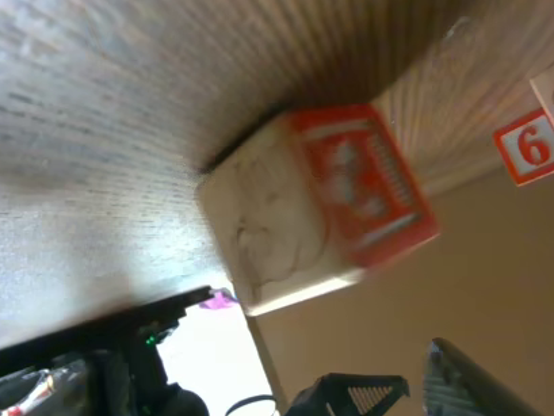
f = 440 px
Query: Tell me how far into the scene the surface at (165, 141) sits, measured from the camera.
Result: 7 centimetres
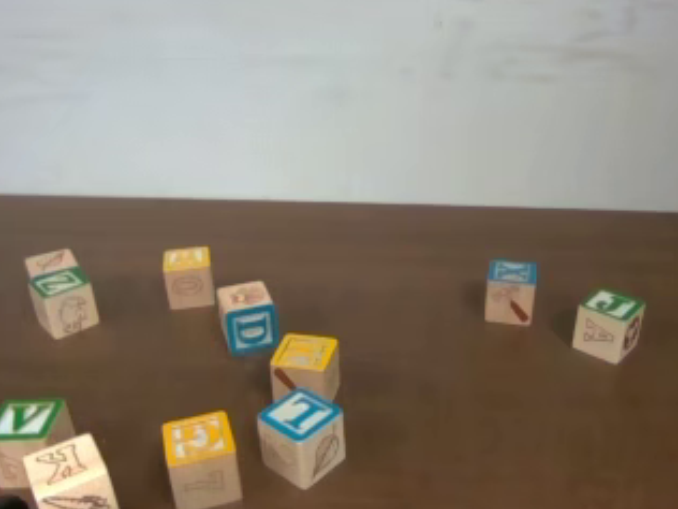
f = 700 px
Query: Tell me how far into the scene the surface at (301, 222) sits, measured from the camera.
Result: 62 centimetres
